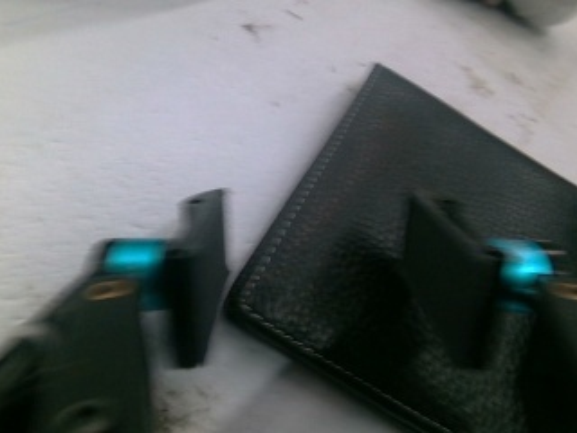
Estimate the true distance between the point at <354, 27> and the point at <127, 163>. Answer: Approximately 13.4 cm.
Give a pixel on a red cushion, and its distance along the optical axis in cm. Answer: This image doesn't seem to have a red cushion in it.
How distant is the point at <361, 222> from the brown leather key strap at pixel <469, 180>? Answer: I can't answer that: there isn't a brown leather key strap in the photo.
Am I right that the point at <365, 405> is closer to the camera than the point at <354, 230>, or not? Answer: Yep.
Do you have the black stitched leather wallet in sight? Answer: Yep.
